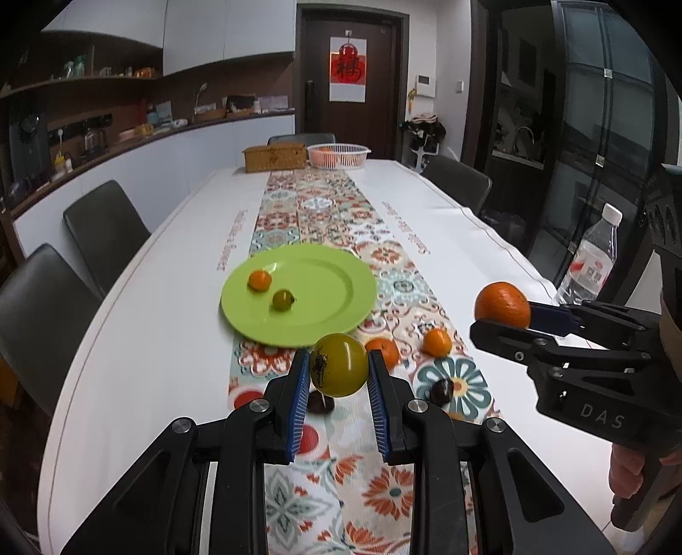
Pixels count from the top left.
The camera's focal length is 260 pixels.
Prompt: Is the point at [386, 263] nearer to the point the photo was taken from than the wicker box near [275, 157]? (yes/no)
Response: yes

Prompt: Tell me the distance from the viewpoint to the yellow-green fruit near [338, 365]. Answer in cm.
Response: approximately 10.2 centimetres

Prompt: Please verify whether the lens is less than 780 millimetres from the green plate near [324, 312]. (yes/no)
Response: yes

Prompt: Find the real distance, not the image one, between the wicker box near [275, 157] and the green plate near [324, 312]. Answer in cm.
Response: approximately 84.5 centimetres

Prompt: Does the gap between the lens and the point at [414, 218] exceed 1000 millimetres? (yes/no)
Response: no

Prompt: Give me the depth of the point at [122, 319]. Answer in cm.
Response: approximately 32.1 centimetres

